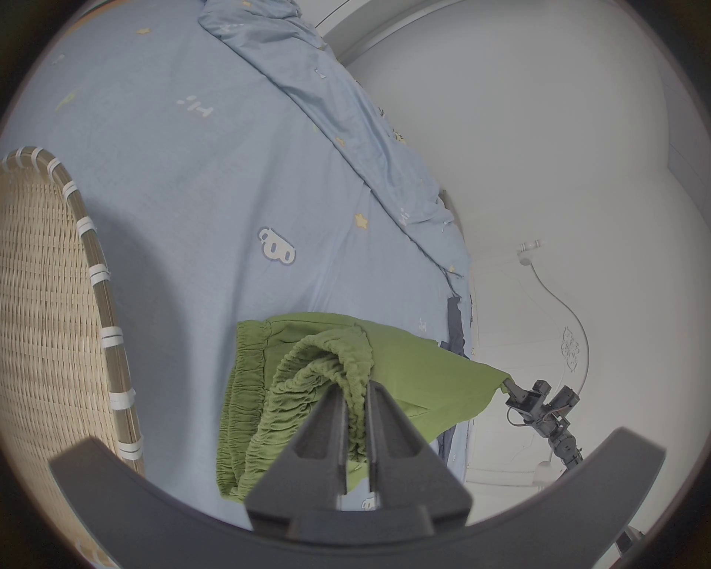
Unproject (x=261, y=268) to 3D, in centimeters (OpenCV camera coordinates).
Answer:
(-10.1, -1.8, 19.4)

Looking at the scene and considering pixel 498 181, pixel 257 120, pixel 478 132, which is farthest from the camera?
pixel 498 181

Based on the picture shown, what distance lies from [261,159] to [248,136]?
0.04 m

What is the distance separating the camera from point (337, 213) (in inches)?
12.10

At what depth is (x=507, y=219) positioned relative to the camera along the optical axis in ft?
4.04

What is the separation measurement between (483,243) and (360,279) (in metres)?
1.39

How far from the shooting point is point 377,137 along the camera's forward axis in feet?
1.28

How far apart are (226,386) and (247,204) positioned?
0.19 metres

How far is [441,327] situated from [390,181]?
1.567ft

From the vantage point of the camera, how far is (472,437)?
72.5 cm

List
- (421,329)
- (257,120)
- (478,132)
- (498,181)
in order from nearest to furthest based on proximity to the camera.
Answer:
1. (257,120)
2. (421,329)
3. (478,132)
4. (498,181)

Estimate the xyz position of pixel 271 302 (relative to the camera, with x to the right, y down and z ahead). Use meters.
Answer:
(-0.090, 0.019, 0.196)

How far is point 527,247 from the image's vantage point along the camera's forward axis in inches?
39.82

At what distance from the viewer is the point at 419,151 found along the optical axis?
1.18m

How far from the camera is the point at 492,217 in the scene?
52.60 inches

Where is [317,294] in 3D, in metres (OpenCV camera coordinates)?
(-0.049, 0.013, 0.246)

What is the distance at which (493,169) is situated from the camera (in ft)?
3.68

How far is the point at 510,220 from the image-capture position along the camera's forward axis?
120.5 cm

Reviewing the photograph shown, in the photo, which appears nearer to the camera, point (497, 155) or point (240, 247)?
point (240, 247)

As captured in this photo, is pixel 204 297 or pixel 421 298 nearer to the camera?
pixel 204 297

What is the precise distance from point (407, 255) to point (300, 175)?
33.2 cm

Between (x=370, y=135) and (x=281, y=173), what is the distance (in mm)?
280
